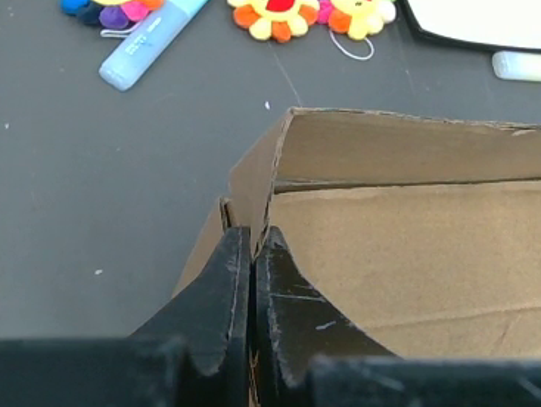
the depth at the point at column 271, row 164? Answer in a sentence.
The z-distance from the camera to the point at column 271, row 164 is 137 mm.
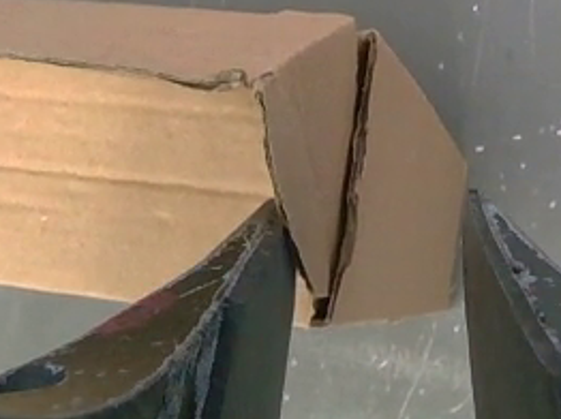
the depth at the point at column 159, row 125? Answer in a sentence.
The z-distance from the camera to the point at column 159, row 125 is 173 mm.
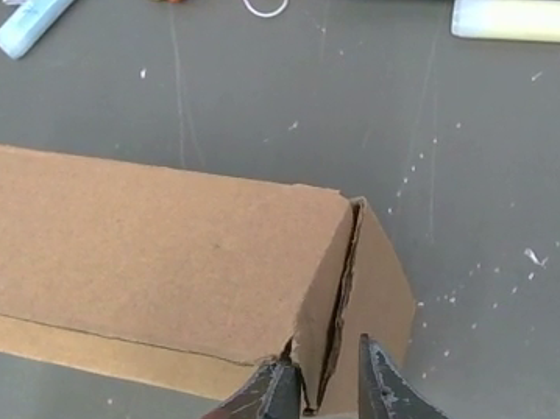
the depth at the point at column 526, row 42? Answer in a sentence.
The z-distance from the camera to the point at column 526, row 42 is 351 mm.
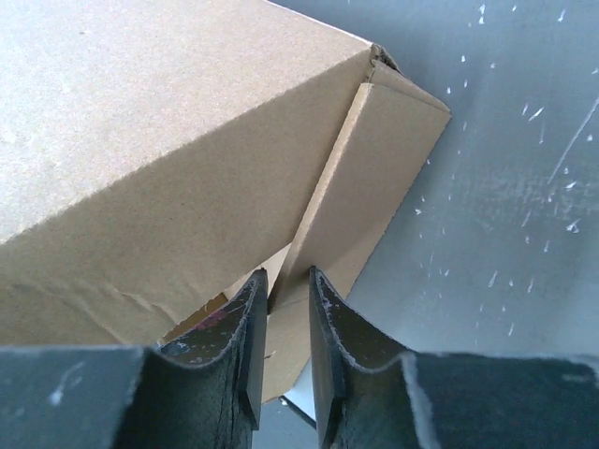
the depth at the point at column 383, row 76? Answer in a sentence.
The z-distance from the camera to the point at column 383, row 76 is 112 mm.
